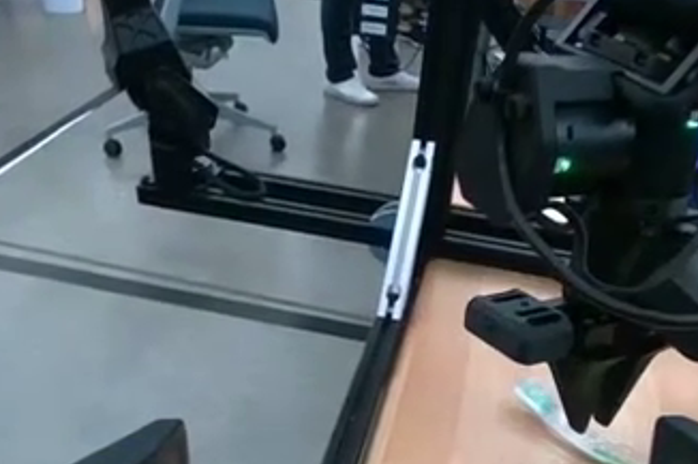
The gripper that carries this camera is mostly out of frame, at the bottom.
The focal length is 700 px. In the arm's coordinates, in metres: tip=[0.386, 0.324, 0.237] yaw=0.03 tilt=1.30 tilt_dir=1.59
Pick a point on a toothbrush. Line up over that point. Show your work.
Toothbrush: at (611, 454)
Where the gripper would land: below the image
Offset right in the image ≈ 0.160 m
Offset up in the image ≈ 0.239 m
Image right, in the arm's axes = (cos(yaw), sin(yaw)) = (cos(0.03), sin(0.03)) = (1.000, 0.030)
Image up, in the arm's axes = (-sin(yaw), cos(yaw)) = (-0.030, 1.000)
Move = offset right × image right + offset up × image up = 0.160 × (1.000, 0.030) + 0.239 × (-0.030, 1.000) = (0.153, 0.244) m
New position = tip + move = (0.386, 0.324) + (0.153, 0.244) = (0.539, 0.568) m
Length of the move = √(0.153² + 0.244²) = 0.288 m
Lined up before moving (within 0.02 m)? 0.288 ≥ 0.02, so no
